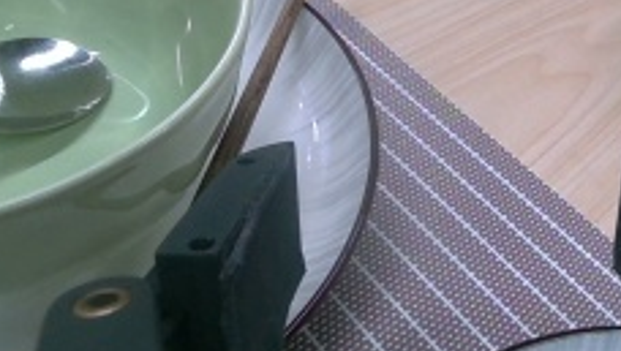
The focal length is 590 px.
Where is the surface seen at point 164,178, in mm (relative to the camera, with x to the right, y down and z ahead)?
(-30, 0, 131)

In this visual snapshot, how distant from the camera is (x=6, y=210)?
0.106 metres

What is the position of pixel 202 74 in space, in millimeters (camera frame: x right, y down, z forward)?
(-29, -29, 171)

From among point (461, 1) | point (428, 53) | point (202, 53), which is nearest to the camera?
point (202, 53)

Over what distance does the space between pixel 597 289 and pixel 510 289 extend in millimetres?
31

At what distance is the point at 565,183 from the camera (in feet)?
0.688

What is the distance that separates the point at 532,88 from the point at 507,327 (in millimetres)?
110

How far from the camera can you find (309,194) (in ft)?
0.602

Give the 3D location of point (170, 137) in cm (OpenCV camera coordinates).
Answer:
(-2.6, -0.8, 11.9)

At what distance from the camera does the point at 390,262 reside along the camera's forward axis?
18.6cm

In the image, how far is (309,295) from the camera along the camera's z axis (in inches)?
5.75

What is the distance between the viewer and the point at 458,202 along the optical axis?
201 millimetres

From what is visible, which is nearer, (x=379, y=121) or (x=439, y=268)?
(x=439, y=268)

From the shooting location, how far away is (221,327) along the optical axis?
0.234ft

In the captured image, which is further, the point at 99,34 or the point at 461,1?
the point at 461,1

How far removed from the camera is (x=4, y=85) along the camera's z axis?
17.7 cm

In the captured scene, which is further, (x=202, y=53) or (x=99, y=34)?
(x=99, y=34)

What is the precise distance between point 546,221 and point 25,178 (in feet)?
0.541

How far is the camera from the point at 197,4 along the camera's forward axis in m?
0.170

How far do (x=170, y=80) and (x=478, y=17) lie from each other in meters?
0.148

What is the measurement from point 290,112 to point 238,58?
7.1cm

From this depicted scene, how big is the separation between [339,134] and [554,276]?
0.084m

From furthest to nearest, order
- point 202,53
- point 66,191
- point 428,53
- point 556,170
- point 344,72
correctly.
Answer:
1. point 428,53
2. point 556,170
3. point 344,72
4. point 202,53
5. point 66,191
